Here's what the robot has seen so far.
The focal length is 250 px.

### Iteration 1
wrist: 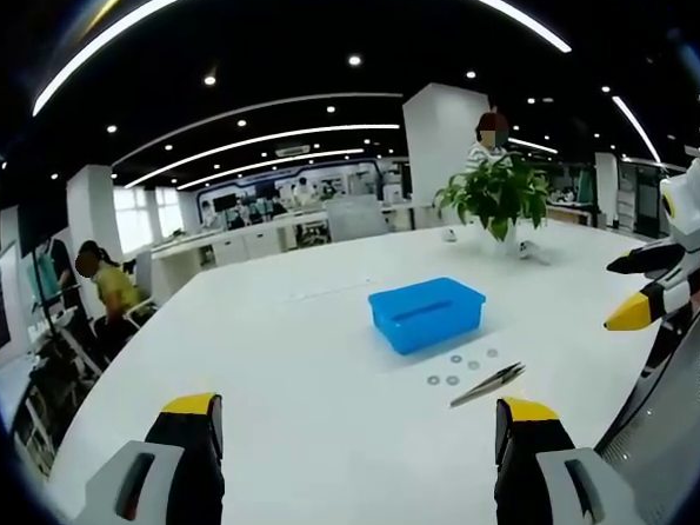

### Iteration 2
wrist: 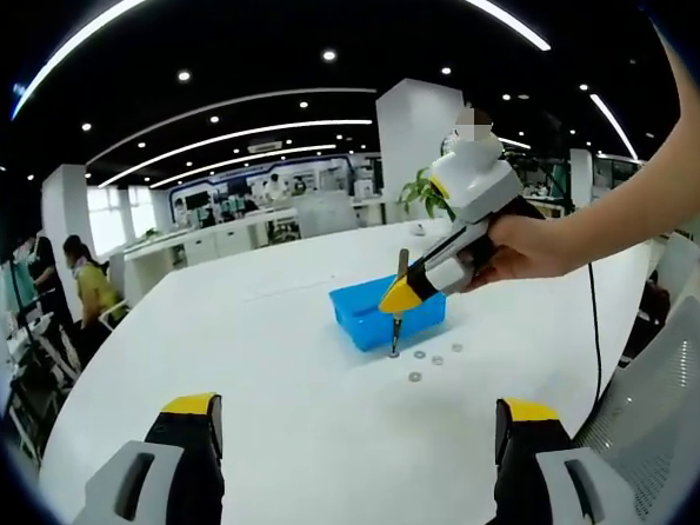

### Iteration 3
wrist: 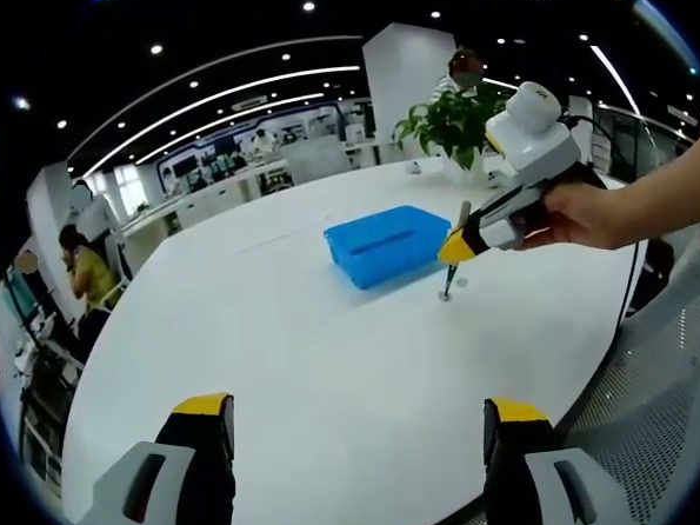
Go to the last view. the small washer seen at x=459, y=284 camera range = 305 mm
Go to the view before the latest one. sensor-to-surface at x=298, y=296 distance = 549 mm
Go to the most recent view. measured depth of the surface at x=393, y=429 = 166 mm
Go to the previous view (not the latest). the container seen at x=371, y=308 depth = 440 mm
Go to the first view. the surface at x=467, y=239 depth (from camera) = 948 mm
